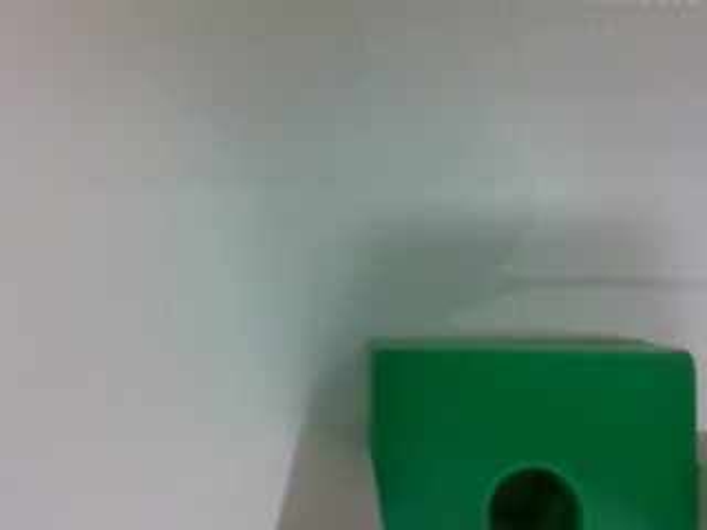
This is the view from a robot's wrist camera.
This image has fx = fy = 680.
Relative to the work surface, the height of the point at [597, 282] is 0.0 centimeters.
